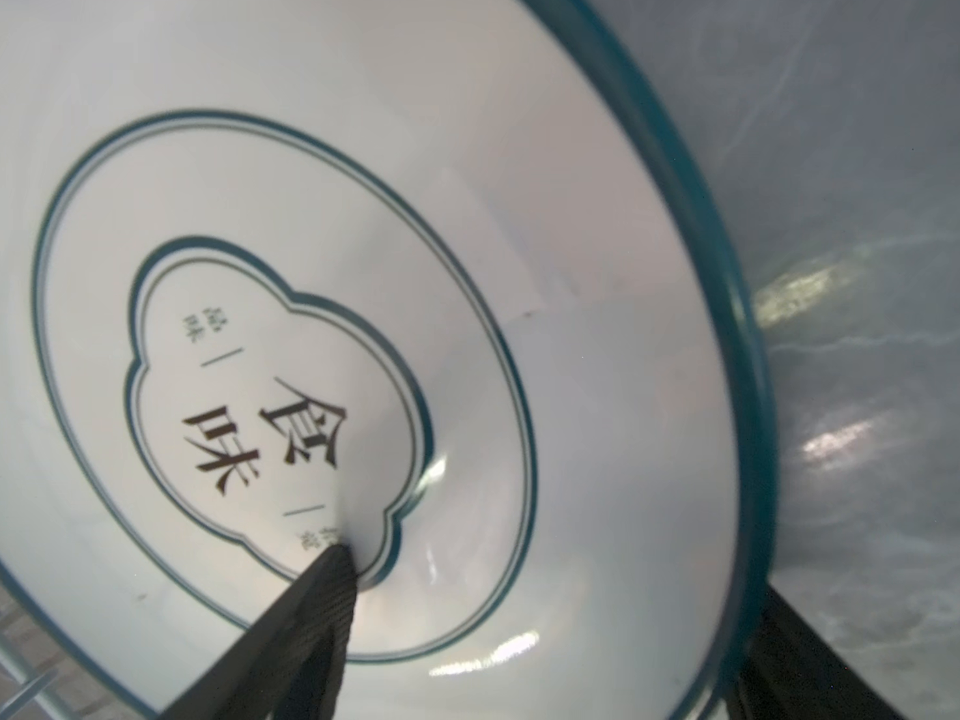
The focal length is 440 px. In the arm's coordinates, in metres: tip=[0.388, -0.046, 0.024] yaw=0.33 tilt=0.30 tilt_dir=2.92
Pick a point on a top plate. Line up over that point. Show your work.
Top plate: at (305, 208)
Going straight down, the gripper lands at: (530, 566)
Error right in the image ~ -0.038 m
Error up in the image ~ 0.070 m
Image right, in the arm's axes = (cos(yaw), sin(yaw)) = (cos(0.33), sin(0.33)) = (0.946, 0.324)
Image up, in the arm's axes = (-sin(yaw), cos(yaw)) = (-0.324, 0.946)
Move = error right * image right + error up * image up = -0.038 * (0.946, 0.324) + 0.070 * (-0.324, 0.946) = (-0.059, 0.054) m
Target = tip + move = (0.388, -0.046) + (-0.059, 0.054) = (0.329, 0.008) m
Distance to move = sqrt((-0.059)**2 + 0.054**2) = 0.080 m
Lined up before moving (within 0.02 m)? 0.080 >= 0.02, so no
